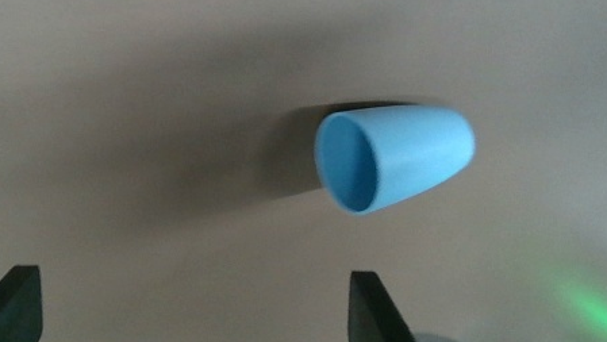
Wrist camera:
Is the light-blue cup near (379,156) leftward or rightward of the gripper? right
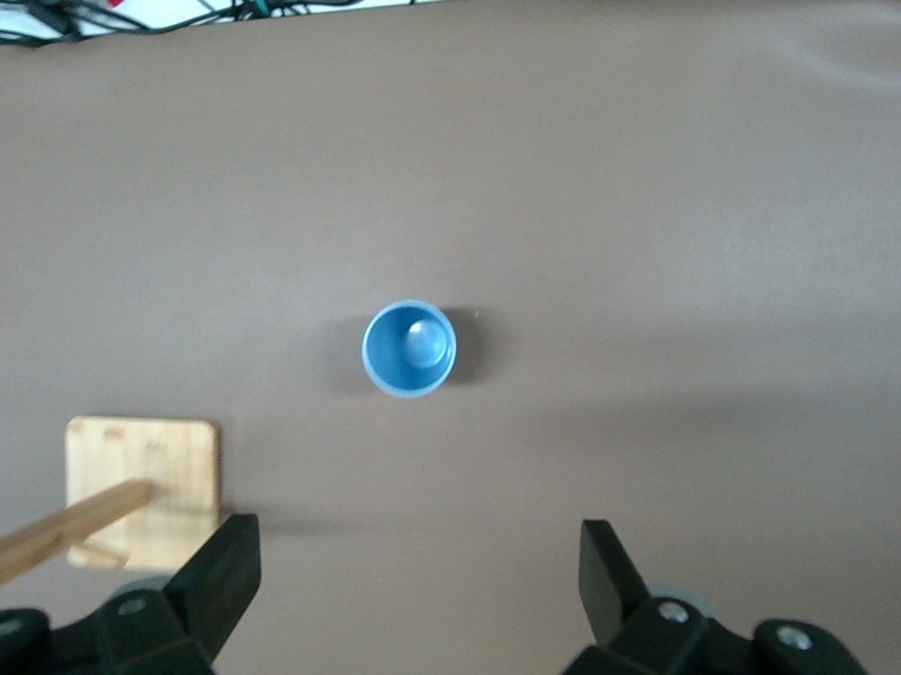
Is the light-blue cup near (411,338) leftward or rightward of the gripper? left
